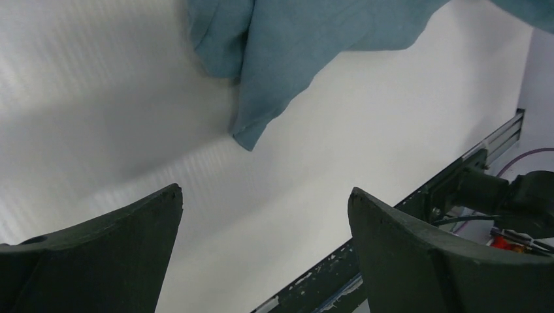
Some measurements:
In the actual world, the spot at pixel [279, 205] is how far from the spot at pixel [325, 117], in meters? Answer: 0.09 meters.
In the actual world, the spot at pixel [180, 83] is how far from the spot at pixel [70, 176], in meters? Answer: 0.08 meters.
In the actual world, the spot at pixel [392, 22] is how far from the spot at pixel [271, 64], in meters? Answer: 0.14 meters.
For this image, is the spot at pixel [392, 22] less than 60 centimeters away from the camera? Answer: Yes.
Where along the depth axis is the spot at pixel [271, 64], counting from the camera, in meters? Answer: 0.18 meters.
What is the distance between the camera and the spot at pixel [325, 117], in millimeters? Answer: 258 millimeters.
